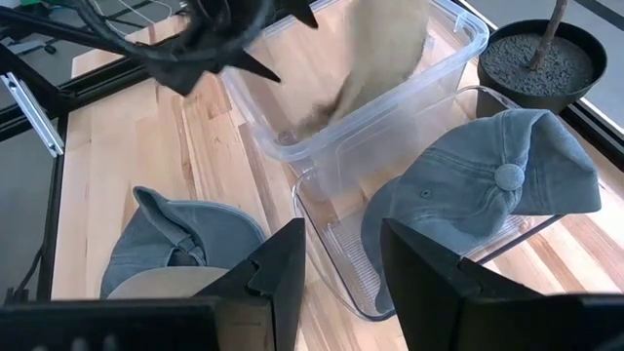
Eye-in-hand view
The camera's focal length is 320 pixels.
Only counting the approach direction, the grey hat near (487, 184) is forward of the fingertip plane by 103 mm.
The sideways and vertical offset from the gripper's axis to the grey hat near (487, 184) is 106 mm to the right and 25 mm down.
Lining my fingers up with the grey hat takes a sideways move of 106 mm to the right.
